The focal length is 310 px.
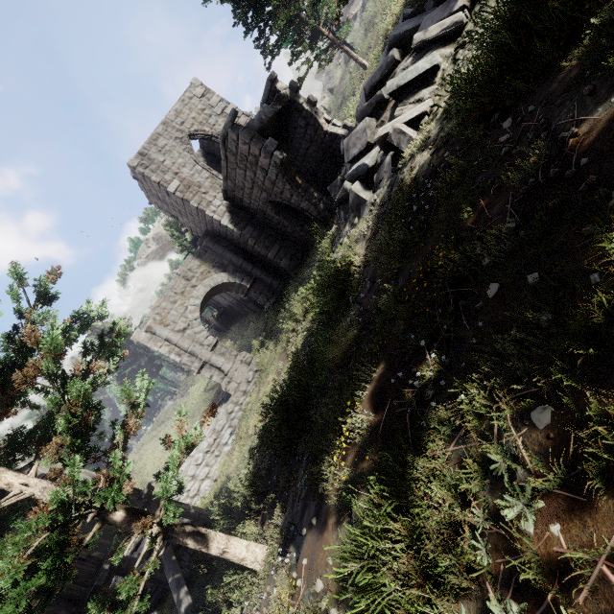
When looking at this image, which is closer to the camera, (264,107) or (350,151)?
(350,151)

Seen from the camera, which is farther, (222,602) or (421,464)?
(222,602)

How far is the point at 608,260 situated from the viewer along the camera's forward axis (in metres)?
1.68

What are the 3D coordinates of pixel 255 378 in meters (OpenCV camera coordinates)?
(-2.73, 3.80, 16.31)

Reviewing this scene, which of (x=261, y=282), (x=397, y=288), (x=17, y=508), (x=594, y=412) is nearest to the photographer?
(x=594, y=412)

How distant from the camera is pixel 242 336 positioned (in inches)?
1165

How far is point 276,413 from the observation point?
7.32m

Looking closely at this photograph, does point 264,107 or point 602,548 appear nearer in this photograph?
point 602,548

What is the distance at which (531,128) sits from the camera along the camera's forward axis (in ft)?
9.64

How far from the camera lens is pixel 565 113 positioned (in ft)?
8.45

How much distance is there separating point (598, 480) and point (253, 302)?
25675 millimetres

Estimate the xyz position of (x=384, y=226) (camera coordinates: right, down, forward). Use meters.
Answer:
(1.40, -1.45, 5.57)

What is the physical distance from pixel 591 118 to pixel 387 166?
4.66m

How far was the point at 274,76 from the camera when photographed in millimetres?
11859

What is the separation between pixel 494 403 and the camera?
2.17 metres

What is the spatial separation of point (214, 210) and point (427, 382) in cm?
1506

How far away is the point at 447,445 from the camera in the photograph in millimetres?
2389

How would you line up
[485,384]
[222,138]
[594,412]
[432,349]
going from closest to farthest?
1. [594,412]
2. [485,384]
3. [432,349]
4. [222,138]

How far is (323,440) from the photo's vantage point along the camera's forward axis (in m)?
4.68

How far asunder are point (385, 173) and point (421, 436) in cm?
579

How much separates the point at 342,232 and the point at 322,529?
760 cm

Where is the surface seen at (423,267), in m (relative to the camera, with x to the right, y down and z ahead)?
(1.36, -0.46, 3.58)

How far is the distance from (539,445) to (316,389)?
4.63 m
